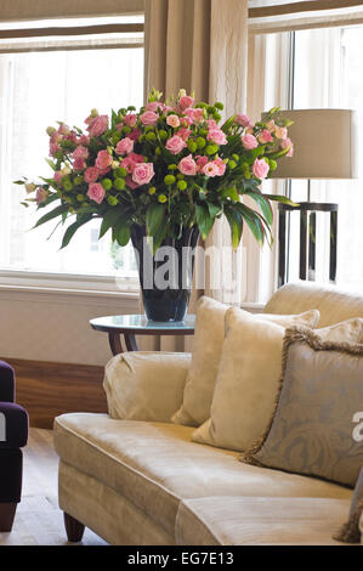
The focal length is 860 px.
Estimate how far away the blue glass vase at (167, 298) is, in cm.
340.8
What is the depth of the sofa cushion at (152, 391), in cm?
290.2
